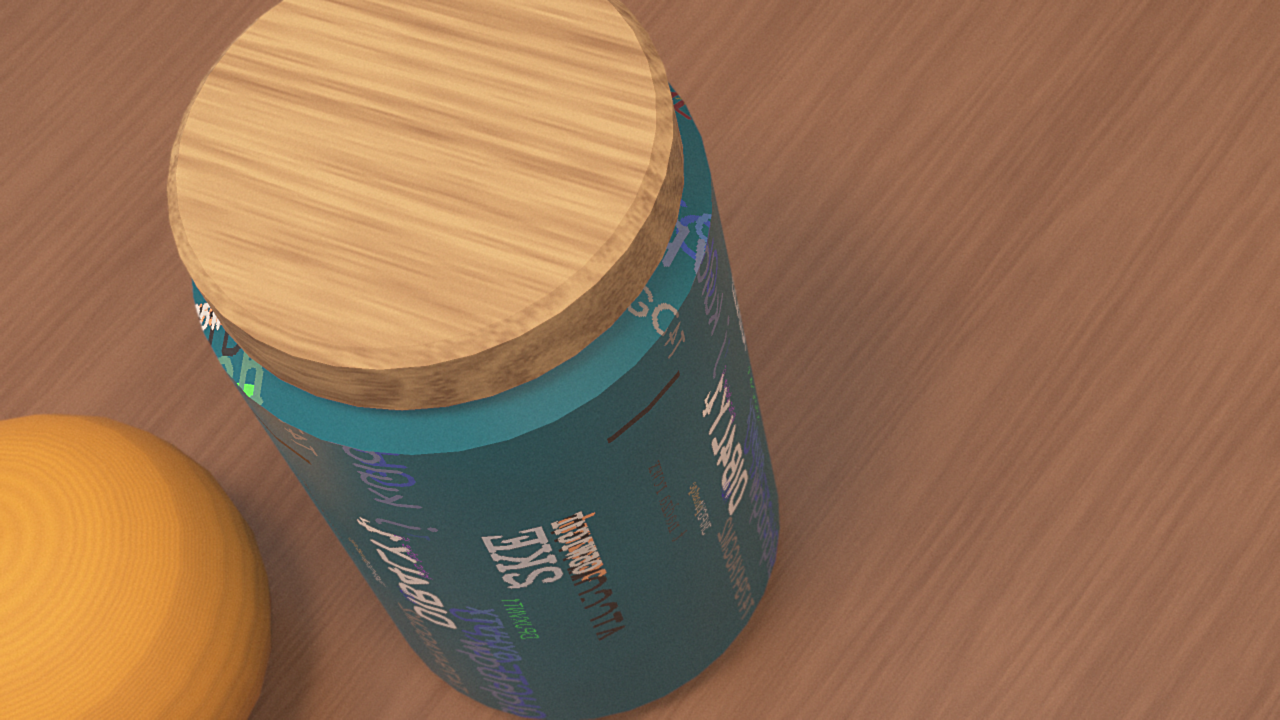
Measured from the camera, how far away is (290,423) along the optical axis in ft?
0.901

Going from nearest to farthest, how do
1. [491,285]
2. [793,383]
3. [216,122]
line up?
1. [491,285]
2. [216,122]
3. [793,383]

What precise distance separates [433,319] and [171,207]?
44 mm

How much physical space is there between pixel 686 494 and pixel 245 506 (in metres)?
0.124

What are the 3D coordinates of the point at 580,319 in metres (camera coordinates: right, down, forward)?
(-0.008, -0.005, 0.260)

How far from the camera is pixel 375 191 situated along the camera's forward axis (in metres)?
0.267

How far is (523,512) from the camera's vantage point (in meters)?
0.287

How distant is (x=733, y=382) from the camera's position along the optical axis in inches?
12.20

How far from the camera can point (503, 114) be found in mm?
270

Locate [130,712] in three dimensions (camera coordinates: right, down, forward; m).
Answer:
(-0.082, 0.057, 0.323)

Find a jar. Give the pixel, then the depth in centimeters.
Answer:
(489,333), 25.4 centimeters

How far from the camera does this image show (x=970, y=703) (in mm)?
356

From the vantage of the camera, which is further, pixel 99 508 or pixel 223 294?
pixel 99 508

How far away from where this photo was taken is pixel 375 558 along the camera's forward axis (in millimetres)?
313

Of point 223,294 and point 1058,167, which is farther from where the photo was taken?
point 1058,167

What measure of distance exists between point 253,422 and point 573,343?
162 millimetres

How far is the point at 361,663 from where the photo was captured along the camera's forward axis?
37.8 cm

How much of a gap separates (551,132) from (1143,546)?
0.157 meters
